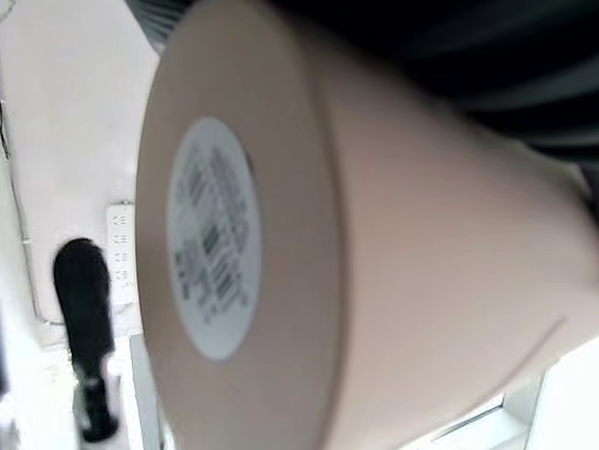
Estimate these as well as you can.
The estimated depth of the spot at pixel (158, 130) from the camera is 9 centimeters.
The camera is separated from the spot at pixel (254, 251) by 6 centimeters.
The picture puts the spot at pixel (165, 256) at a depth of 9 centimeters.
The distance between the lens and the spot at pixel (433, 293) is 6 centimeters.
